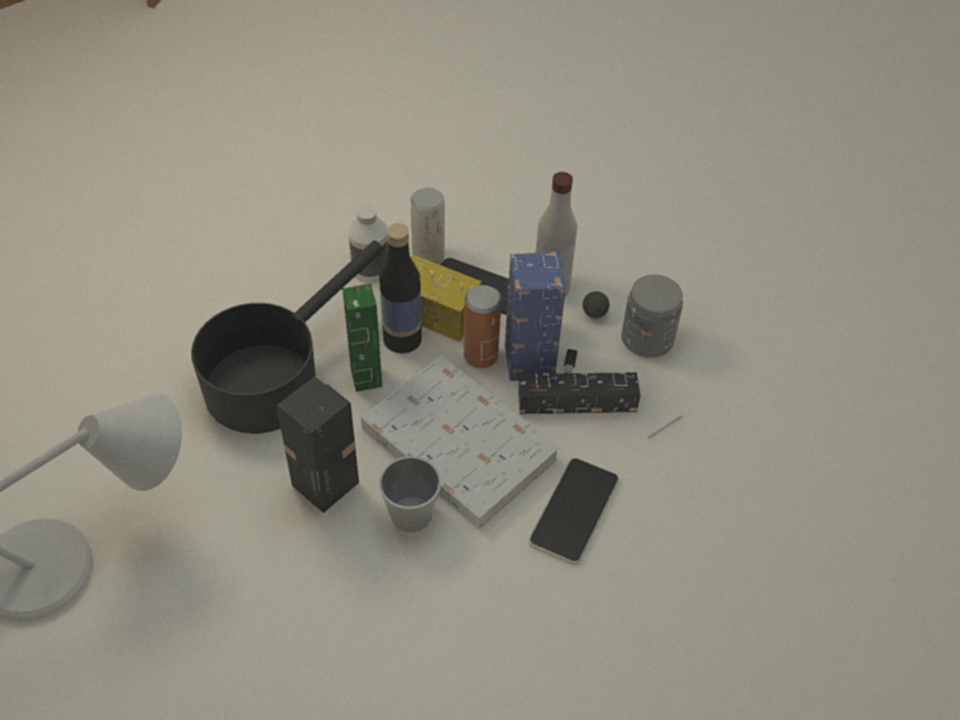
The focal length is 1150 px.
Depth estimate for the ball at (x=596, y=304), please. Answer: 1.76 m
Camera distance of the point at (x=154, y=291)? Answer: 1.80 m
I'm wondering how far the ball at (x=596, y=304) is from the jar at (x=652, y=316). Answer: 0.12 m
